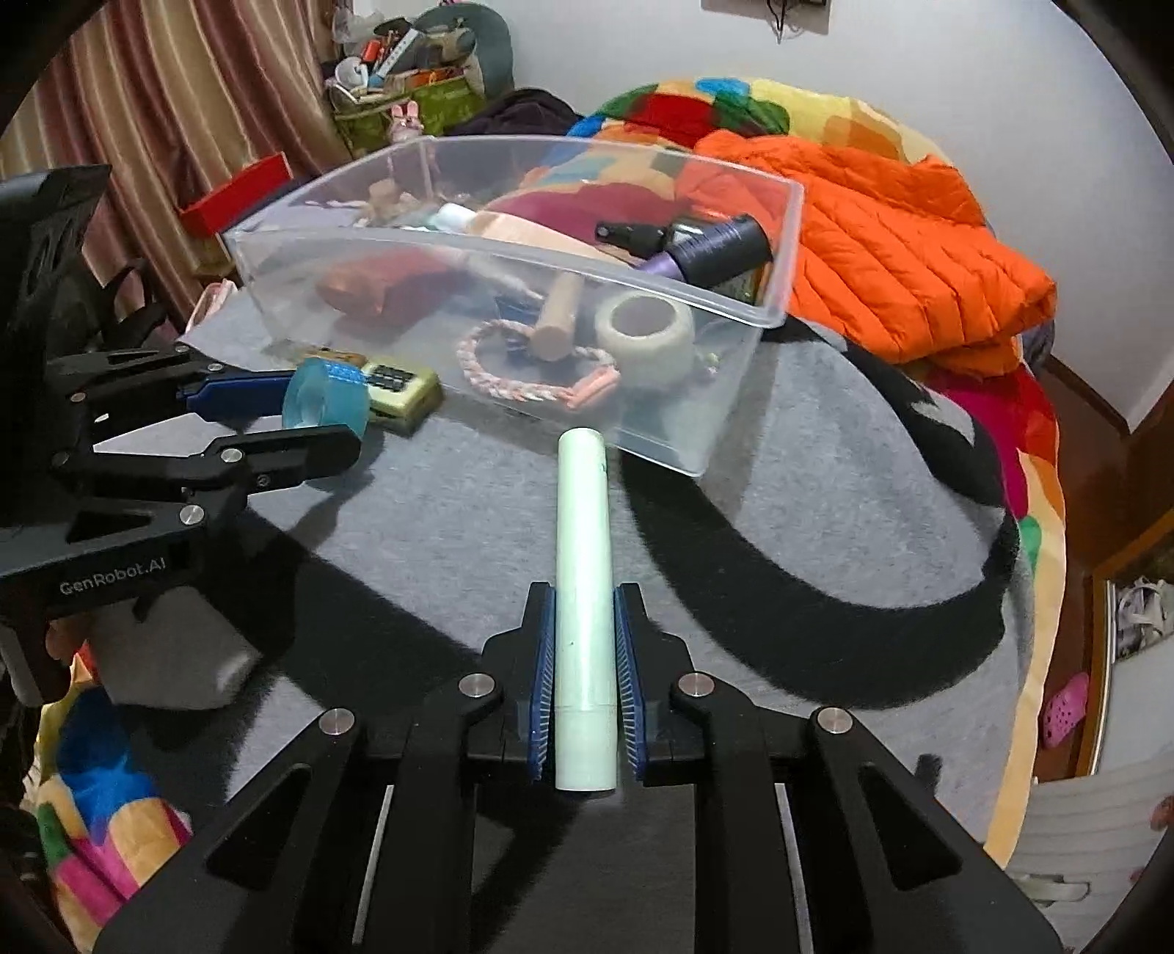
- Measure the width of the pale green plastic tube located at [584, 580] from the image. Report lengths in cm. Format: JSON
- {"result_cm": 1.5}
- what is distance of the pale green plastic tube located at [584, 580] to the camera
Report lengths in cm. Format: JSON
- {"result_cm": 11.7}
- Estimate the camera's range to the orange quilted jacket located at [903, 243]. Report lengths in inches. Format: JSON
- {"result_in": 12.1}
